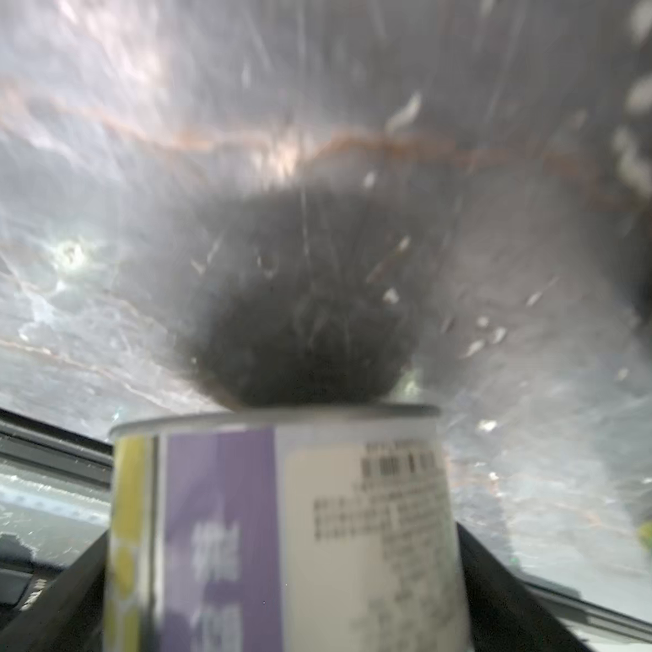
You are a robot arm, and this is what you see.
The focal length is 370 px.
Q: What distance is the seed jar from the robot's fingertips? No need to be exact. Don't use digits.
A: Four centimetres
